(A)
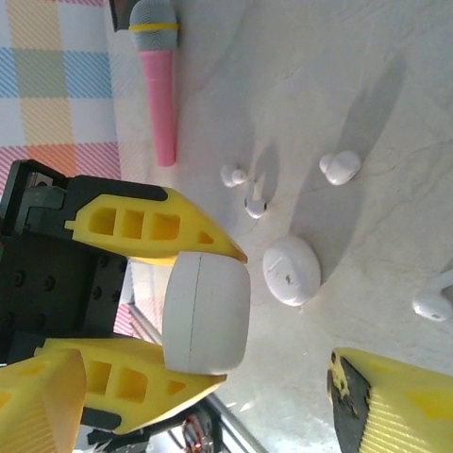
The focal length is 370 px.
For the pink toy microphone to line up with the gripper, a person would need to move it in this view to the right.
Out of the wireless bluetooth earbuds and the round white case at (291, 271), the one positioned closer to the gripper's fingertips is the wireless bluetooth earbuds.
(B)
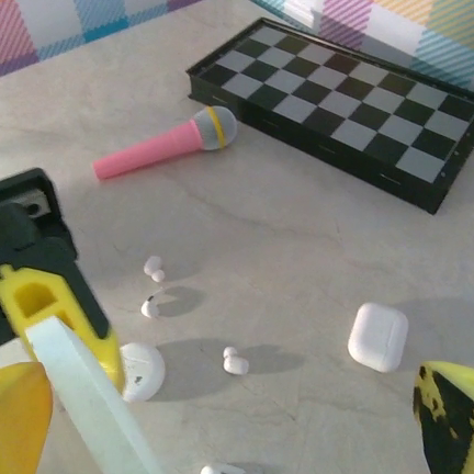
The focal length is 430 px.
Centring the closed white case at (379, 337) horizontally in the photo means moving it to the left.
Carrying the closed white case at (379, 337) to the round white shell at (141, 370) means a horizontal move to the left in the frame.
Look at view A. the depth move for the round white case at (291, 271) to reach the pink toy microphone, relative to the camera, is farther
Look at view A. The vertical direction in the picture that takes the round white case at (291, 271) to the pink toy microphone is up.
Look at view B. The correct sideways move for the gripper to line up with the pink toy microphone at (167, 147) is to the left.
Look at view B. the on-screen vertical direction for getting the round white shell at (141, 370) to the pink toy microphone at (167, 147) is up
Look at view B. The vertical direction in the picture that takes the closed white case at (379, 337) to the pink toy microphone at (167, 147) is up.
